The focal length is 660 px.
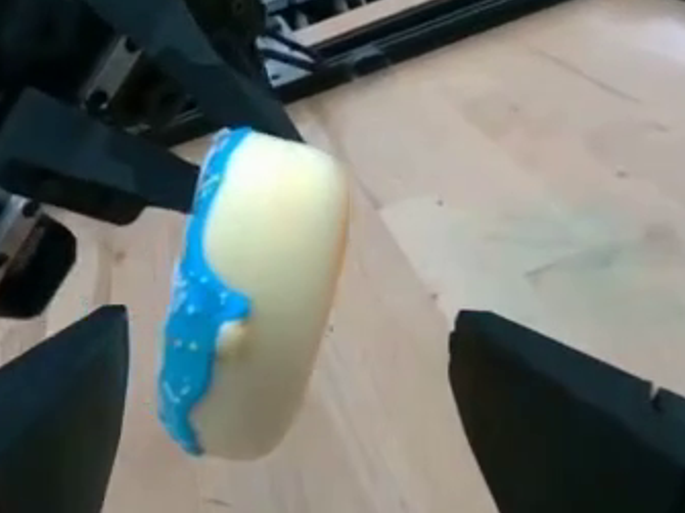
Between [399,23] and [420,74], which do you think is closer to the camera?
[420,74]

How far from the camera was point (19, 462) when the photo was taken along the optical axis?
0.061m

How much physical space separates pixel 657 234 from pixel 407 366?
0.144 metres

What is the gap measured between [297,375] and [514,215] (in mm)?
302

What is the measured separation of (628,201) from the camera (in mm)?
388

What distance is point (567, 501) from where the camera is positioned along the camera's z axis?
83 millimetres

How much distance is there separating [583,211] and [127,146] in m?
0.294

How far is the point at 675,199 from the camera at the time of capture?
381 millimetres

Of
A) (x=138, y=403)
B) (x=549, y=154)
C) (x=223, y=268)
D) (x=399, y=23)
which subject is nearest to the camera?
(x=223, y=268)

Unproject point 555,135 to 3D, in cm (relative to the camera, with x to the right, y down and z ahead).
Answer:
(13.4, -7.8, 45.5)

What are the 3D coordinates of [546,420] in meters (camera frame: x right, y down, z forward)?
(0.024, 0.019, 0.086)

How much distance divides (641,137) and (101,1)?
364 mm

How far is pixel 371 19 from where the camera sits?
69.9cm

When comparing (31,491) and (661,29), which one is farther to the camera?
(661,29)

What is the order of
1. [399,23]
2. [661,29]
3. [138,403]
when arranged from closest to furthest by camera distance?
[138,403] < [661,29] < [399,23]

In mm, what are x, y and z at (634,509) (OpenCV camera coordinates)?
(28, 25, 73)

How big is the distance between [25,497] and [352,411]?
260 millimetres

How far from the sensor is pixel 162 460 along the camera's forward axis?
31.5cm

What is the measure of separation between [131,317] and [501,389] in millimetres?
349

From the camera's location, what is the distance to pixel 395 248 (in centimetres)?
40.3

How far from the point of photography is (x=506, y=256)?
0.376 m

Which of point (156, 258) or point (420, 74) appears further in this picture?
point (420, 74)

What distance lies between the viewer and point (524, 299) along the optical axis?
0.348 m
